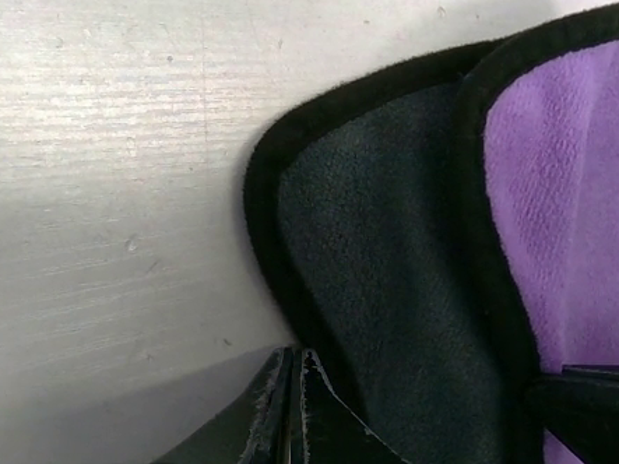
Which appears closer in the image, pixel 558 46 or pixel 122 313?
pixel 122 313

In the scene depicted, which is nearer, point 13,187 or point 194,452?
point 194,452

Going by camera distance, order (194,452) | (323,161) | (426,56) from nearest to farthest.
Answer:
(194,452), (323,161), (426,56)

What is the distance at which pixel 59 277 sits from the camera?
0.390ft

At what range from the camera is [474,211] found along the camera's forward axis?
152 millimetres

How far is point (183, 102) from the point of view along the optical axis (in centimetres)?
13.3

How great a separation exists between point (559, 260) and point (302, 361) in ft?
0.287

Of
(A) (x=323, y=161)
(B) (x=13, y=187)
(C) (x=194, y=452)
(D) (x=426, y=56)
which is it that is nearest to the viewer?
(C) (x=194, y=452)

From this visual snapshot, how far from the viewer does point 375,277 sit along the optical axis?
0.521ft

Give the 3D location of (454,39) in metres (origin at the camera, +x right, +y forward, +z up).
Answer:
(0.048, 0.182, 0.063)

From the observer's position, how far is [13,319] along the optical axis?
11.4 cm

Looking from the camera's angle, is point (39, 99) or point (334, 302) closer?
point (39, 99)

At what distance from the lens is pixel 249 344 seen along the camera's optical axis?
0.474ft

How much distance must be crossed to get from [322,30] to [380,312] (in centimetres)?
8.1

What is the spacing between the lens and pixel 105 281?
0.407 feet

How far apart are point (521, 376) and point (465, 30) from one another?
0.375 feet

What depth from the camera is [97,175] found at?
122 mm

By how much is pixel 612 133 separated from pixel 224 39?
5.35 inches

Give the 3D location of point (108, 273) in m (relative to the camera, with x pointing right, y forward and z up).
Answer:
(-0.046, 0.124, -0.009)

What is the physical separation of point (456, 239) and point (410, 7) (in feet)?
0.239

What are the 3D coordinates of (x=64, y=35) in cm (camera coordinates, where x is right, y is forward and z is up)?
(-5.1, 11.8, 4.1)

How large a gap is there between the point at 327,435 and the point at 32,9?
0.335 feet

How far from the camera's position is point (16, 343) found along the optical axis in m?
0.114
